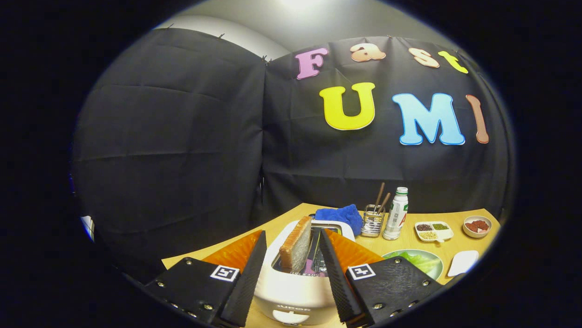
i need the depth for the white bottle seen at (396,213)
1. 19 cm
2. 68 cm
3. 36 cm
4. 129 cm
3.
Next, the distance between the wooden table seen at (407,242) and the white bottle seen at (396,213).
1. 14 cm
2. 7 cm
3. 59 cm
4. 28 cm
1.
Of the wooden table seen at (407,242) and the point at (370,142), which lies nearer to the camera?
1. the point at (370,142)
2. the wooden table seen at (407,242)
2.
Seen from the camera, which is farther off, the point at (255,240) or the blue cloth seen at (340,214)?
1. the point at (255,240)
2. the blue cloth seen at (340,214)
2.
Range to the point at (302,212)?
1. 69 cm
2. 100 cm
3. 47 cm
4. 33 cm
1.
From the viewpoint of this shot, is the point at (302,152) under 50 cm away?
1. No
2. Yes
1.
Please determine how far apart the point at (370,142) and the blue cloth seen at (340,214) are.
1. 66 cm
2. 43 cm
2.
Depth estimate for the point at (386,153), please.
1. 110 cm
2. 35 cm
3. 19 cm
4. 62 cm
4.
